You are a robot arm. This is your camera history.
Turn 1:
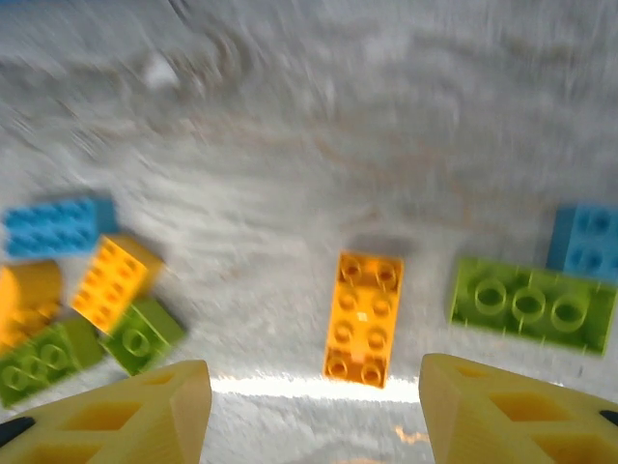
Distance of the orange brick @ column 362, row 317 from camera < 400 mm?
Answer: Yes
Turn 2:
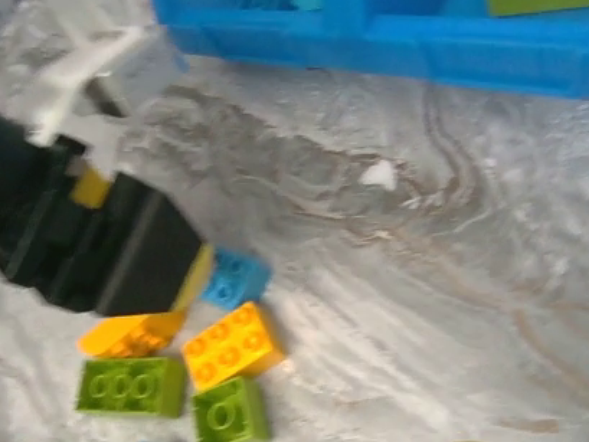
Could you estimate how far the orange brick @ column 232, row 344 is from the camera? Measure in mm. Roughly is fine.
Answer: 293 mm
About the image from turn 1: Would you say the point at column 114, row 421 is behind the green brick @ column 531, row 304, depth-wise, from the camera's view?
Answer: No
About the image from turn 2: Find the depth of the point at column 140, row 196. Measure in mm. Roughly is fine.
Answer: 232 mm
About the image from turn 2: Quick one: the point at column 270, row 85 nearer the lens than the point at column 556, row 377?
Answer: No
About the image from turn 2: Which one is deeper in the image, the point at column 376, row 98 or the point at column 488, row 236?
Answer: The point at column 376, row 98
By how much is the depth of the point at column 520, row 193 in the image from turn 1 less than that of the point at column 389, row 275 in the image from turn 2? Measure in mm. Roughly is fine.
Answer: 111 mm
